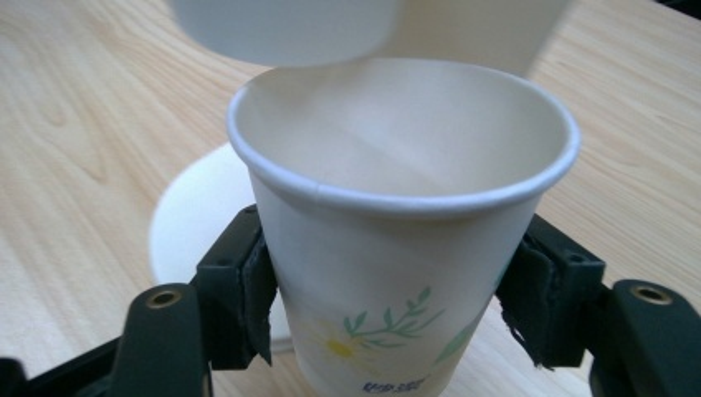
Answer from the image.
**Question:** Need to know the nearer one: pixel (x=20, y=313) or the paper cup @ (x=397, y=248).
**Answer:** paper cup @ (x=397, y=248)

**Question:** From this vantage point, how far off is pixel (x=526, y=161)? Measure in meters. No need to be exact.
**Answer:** 0.08

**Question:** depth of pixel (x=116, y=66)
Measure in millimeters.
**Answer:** 219

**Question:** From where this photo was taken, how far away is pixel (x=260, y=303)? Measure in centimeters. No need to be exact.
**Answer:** 8

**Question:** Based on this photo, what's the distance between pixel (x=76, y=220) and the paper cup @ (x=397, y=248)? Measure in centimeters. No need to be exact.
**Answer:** 17

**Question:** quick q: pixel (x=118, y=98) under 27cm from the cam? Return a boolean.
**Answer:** true

